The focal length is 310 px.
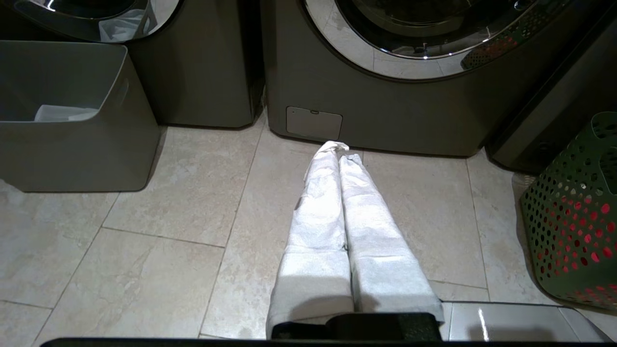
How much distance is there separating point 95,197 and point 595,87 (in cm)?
126.2

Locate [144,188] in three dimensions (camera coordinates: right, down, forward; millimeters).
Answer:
(-453, 37, 870)

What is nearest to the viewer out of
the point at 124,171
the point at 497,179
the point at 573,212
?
the point at 573,212

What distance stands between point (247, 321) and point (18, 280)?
537 millimetres

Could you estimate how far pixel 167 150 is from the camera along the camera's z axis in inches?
37.30

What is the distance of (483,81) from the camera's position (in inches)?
29.33

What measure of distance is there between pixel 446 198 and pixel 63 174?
1020 mm

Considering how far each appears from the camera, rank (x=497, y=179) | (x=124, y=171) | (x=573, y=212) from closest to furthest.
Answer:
(x=573, y=212), (x=124, y=171), (x=497, y=179)

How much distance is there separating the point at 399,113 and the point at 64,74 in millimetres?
878

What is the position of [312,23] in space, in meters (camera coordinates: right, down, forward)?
(0.008, -0.321, 0.666)

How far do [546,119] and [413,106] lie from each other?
1.128 ft

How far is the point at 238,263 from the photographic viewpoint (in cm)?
76.9

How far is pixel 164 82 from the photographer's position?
843mm

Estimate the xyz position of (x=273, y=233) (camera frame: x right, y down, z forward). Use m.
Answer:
(-0.091, 0.150, 0.821)

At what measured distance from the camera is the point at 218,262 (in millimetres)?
766

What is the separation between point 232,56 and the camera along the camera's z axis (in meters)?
0.78

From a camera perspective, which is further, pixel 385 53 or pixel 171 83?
pixel 171 83

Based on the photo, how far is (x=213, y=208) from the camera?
849 millimetres

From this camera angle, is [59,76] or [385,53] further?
[59,76]

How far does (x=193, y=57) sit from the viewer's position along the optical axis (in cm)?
77.8

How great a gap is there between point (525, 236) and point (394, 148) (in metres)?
0.43

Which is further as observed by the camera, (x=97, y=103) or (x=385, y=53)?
(x=97, y=103)

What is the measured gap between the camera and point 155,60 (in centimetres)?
78.6
